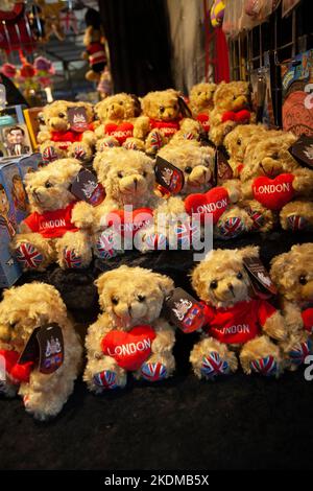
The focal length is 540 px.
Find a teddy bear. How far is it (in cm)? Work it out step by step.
Location: (234, 319)
Edges: (220, 249), (245, 373)
Size in the image = √((245 - 220)² + (373 - 249)²) = 126 px
Real size ≈ 17.0 cm
Depth = focal length · real size / size in the image = 540 · 17.0 / 126 = 72.9 cm
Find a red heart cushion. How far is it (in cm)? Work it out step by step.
Location: (129, 346)
Edges: (103, 352), (153, 338)
Size in the image = √((153 - 103)² + (352 - 338)²) = 52 px
Real size ≈ 6.9 cm
Depth = focal length · real size / size in the image = 540 · 6.9 / 52 = 71.7 cm
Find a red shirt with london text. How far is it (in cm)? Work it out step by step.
Location: (237, 321)
Edges: (203, 330), (275, 310)
Size in the image = √((275 - 203)² + (330 - 310)²) = 75 px
Real size ≈ 10.1 cm
Depth = focal length · real size / size in the image = 540 · 10.1 / 75 = 72.7 cm
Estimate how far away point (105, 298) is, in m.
0.723
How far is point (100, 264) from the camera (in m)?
0.811
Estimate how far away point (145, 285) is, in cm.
71.3
